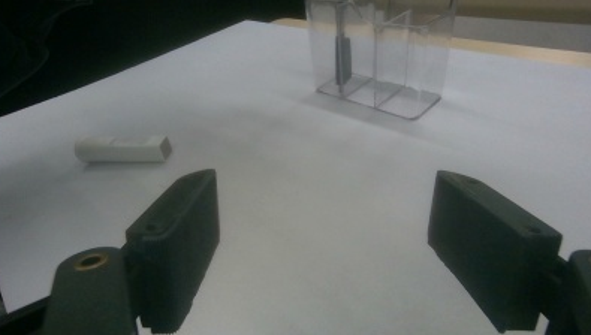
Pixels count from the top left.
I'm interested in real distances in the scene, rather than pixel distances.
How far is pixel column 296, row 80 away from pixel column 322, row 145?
About 146 mm, straight-line.
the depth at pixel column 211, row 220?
Roughly 93 mm.
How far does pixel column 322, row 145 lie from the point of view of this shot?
The camera is 295 mm from pixel column 322, row 145.
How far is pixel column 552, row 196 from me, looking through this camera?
It's roughly 216 mm from the lens.
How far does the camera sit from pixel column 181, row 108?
391 mm.
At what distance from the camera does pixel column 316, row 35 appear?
That's 331 mm.
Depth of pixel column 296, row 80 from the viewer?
Close to 408 mm.
